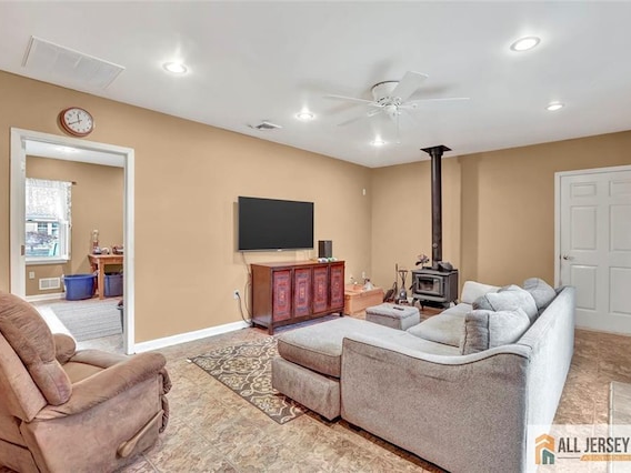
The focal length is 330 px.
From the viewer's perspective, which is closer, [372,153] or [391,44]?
[391,44]

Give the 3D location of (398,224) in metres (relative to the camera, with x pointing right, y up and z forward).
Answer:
(1.60, 0.23, 6.45)

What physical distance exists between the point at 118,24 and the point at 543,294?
12.3ft

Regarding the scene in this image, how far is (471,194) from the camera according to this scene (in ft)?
18.2

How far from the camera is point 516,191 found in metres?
5.11

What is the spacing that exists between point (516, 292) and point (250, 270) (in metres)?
3.21

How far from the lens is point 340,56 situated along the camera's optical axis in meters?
2.51

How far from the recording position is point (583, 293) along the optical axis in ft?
15.1

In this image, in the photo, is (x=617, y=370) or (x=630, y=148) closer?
(x=617, y=370)

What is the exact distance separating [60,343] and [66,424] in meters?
0.86

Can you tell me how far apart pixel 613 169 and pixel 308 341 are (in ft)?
15.3

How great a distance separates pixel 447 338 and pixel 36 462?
8.50 feet

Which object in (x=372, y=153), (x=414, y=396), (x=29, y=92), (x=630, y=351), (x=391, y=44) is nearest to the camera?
(x=414, y=396)

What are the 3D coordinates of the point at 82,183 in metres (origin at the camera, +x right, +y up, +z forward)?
(-4.69, 1.06, 6.66)

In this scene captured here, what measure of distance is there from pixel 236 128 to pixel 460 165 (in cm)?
377

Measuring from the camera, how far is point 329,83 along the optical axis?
2975 millimetres

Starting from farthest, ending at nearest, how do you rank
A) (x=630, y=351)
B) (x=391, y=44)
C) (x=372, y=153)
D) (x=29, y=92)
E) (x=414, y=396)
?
(x=372, y=153) → (x=630, y=351) → (x=29, y=92) → (x=391, y=44) → (x=414, y=396)

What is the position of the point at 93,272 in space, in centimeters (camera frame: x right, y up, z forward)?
(-448, -73, 669)

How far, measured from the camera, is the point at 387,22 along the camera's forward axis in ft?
6.95

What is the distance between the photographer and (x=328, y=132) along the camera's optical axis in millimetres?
4486

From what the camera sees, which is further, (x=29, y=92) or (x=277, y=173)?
(x=277, y=173)

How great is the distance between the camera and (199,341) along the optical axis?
3938 millimetres

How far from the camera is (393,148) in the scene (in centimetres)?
528
